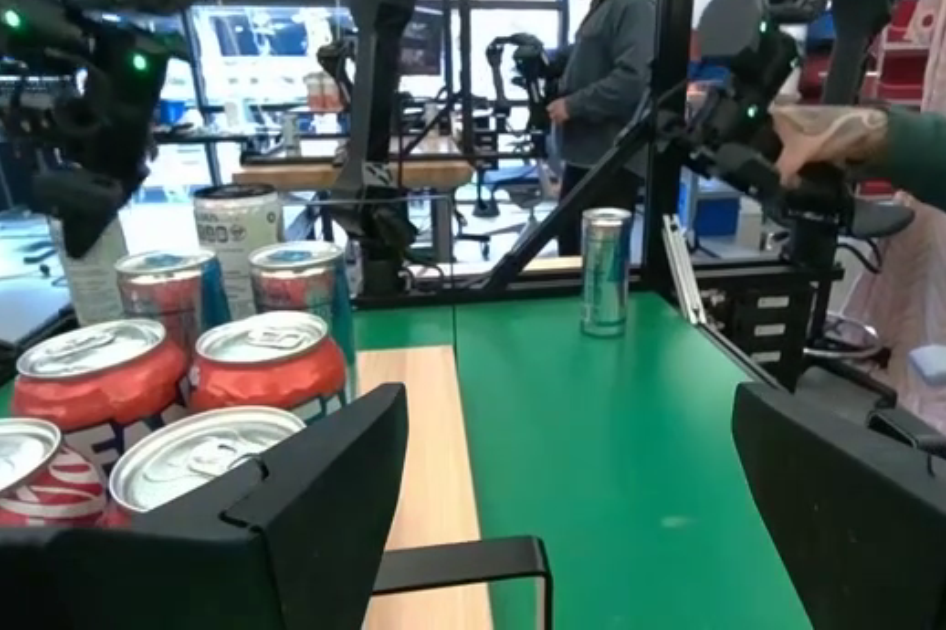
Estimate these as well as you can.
Q: If you slide a sheet of paper up over the printed photo from its bottom edge, which of the red Coke can seen at x=10, y=481 or the blue can seen at x=298, y=267 gets hidden first?
A: The red Coke can
Q: If the gripper always grabs whichever remaining object is closest to the camera, would it grab the blue can seen at x=298, y=267 earlier than the red Coke can seen at x=10, y=481?
A: No
Q: Using only one horizontal arrow key, which one, left or right, walks a crosshair from the blue can seen at x=298, y=267 onto the red Coke can seen at x=10, y=481?
A: Left
Q: To help a person at the camera spot the blue can seen at x=298, y=267, should I tell them it's left or right of the red Coke can seen at x=10, y=481?
A: Right
Q: With pixel rows counted downward from the top edge, which has the larger row number, the red Coke can seen at x=10, y=481 or the blue can seen at x=298, y=267?
A: The red Coke can
